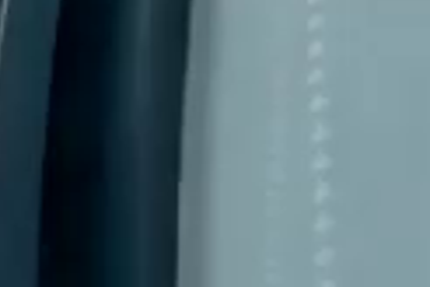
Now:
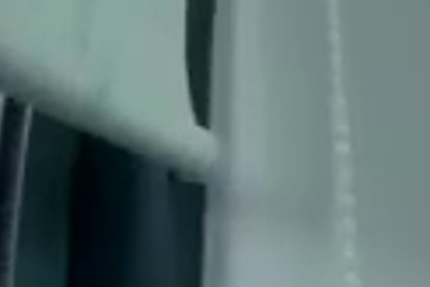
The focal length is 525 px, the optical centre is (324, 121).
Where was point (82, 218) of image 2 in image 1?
[73, 1]
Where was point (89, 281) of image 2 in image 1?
[76, 57]
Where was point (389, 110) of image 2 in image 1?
out of view
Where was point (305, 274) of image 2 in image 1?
[282, 59]
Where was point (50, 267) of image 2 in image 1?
[40, 30]
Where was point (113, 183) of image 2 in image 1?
out of view
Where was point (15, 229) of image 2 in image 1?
out of view
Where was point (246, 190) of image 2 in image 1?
out of view
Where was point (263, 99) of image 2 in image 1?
out of view
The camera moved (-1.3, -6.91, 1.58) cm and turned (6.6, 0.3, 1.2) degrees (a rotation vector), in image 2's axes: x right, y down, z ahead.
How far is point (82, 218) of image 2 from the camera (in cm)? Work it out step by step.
In image 1: (73, 1)
Lens distortion: too large to triangulate
Depth by eye: about 21.7 cm
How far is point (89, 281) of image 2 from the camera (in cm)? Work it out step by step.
In image 1: (76, 57)
Lens distortion: too large to triangulate
Depth by eye: about 20.9 cm
